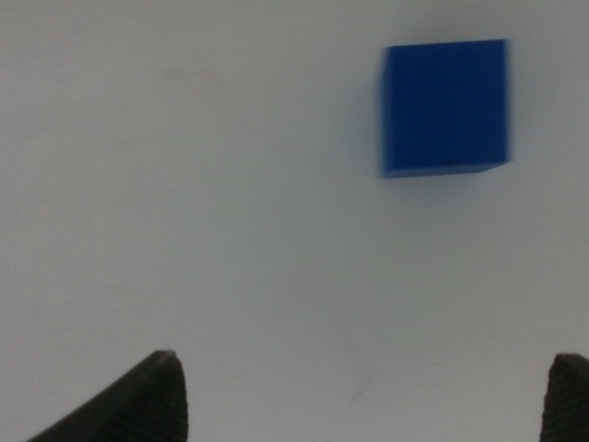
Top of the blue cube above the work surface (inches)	2.0
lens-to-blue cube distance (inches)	9.5
